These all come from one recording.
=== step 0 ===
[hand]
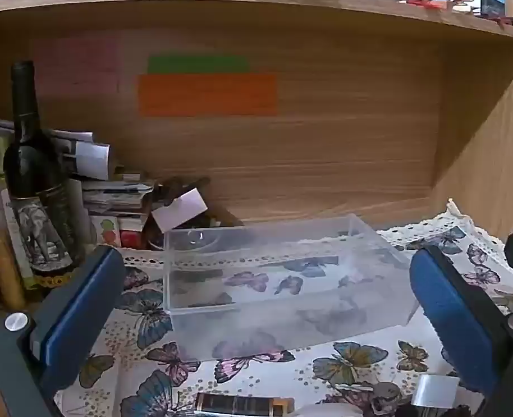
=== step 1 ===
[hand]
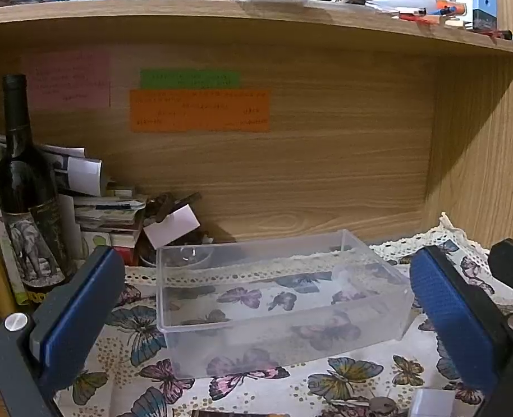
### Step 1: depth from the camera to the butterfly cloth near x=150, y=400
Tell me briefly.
Close to 0.274m.

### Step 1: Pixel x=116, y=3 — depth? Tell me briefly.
0.225m.

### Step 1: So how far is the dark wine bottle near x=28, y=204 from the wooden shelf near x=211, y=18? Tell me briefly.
About 0.249m.

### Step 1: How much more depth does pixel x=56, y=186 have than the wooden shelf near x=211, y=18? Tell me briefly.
0.067m, approximately.

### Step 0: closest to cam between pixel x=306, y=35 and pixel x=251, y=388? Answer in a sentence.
Pixel x=251, y=388 is nearer.

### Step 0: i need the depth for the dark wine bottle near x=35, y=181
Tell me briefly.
Roughly 0.295m from the viewpoint.

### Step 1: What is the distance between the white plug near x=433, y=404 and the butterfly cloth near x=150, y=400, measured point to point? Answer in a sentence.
I get 0.251m.

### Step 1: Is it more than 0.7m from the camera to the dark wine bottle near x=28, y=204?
No.

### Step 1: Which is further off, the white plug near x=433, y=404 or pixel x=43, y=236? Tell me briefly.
pixel x=43, y=236

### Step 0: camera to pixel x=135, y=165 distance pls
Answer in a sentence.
I'd say 0.495m.

